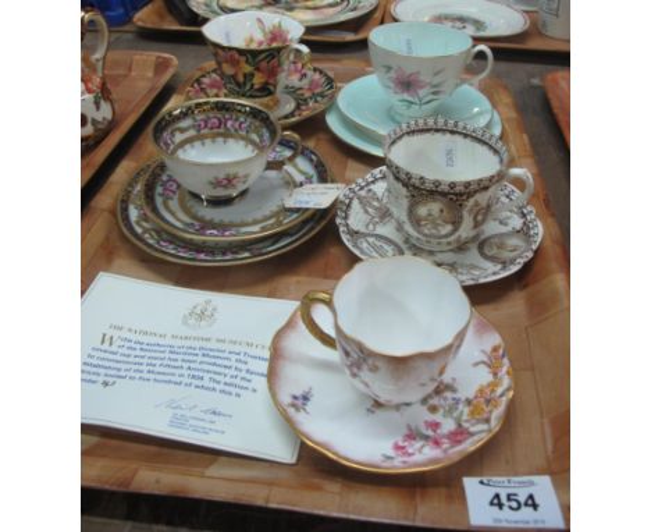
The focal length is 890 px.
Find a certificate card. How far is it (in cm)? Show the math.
Pixel: (184, 365)
Edges: (84, 321), (298, 440)
Apparent span = sqrt((298 - 84)^2 + (440 - 321)^2) = 245 px
Physical span ≈ 14.7 cm
Depth = focal length * physical span / apparent span = 890 * 14.7 / 245 = 53.4 cm
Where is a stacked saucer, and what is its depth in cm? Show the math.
Pixel: (223, 222)
Edges: (120, 224), (331, 210)
Apparent span = sqrt((331 - 120)^2 + (224 - 210)^2) = 211 px
Physical span ≈ 14.5 cm
Depth = focal length * physical span / apparent span = 890 * 14.5 / 211 = 61.2 cm
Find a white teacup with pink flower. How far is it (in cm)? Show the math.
Pixel: (219, 145)
Edges: (153, 142), (299, 148)
Apparent span = sqrt((299 - 153)^2 + (148 - 142)^2) = 146 px
Physical span ≈ 10.7 cm
Depth = focal length * physical span / apparent span = 890 * 10.7 / 146 = 65.2 cm
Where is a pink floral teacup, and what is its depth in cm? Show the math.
Pixel: (392, 326)
Edges: (302, 319), (466, 330)
Apparent span = sqrt((466 - 302)^2 + (330 - 319)^2) = 164 px
Physical span ≈ 9.6 cm
Depth = focal length * physical span / apparent span = 890 * 9.6 / 164 = 52.1 cm
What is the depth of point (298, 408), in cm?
49.0
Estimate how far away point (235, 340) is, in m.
0.548
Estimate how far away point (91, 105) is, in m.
0.706
